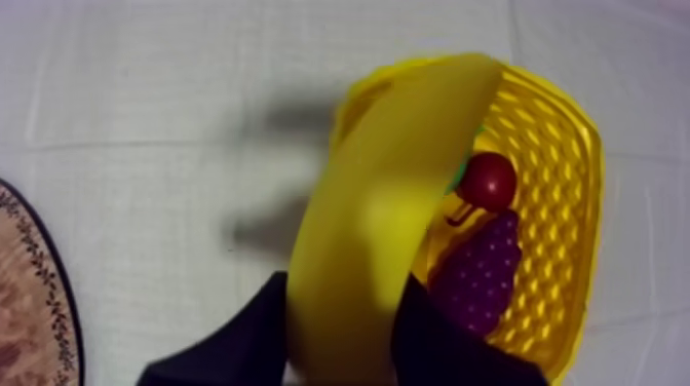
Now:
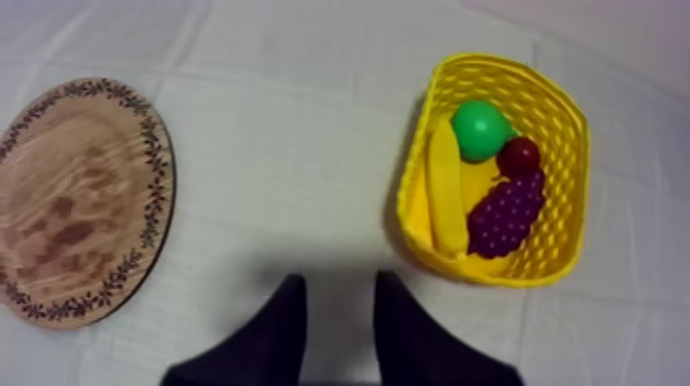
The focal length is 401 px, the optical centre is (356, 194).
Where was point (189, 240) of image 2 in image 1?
[107, 354]
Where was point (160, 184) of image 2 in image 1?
[56, 299]
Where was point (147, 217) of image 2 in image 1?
[57, 337]
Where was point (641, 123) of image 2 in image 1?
[661, 72]
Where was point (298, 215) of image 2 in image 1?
[209, 311]
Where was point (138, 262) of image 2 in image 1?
[68, 385]
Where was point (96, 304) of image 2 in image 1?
out of view
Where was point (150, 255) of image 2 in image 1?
[74, 377]
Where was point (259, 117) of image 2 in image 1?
[133, 189]
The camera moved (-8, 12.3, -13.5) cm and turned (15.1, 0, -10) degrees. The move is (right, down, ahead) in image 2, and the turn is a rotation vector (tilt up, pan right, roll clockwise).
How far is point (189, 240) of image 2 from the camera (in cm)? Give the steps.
Same point in image 1: (107, 354)
Lens distortion: too large to triangulate
Depth ≈ 37.7 cm
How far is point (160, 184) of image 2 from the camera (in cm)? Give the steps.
Same point in image 1: (56, 299)
Lens distortion: too large to triangulate
Depth ≈ 37.9 cm
